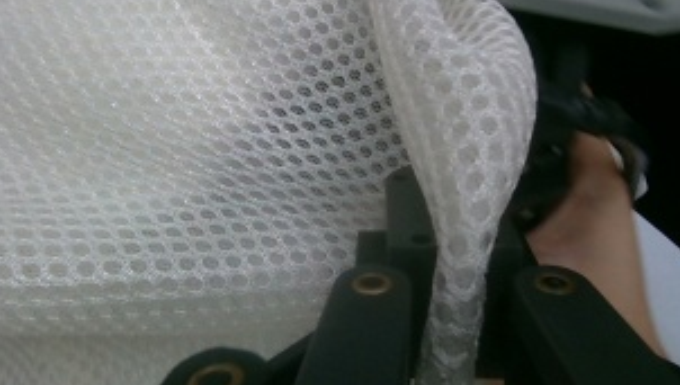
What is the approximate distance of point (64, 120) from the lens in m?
0.18

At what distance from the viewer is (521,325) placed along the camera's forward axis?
6.9 cm

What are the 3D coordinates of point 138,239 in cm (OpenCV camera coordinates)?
(-5.2, 1.2, 13.3)

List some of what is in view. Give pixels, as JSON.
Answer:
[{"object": "mesh bag", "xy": [136, 109]}]

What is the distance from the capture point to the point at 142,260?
0.12 m

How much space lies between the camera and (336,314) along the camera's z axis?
0.224 feet

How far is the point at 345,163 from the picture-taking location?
16.0 centimetres

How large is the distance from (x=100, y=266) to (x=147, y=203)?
0.03 m

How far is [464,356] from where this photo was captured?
82 mm

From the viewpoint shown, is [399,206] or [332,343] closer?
[332,343]

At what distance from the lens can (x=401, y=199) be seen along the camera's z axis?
0.324 ft

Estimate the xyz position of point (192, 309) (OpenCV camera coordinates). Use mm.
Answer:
(-36, 29, 126)

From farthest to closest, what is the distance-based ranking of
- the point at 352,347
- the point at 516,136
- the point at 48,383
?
1. the point at 48,383
2. the point at 516,136
3. the point at 352,347

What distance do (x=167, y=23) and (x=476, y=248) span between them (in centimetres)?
15.4

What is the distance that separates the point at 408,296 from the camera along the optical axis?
0.07 meters

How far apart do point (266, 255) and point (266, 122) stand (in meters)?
0.06

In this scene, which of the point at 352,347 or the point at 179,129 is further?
the point at 179,129

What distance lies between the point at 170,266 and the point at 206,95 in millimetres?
73
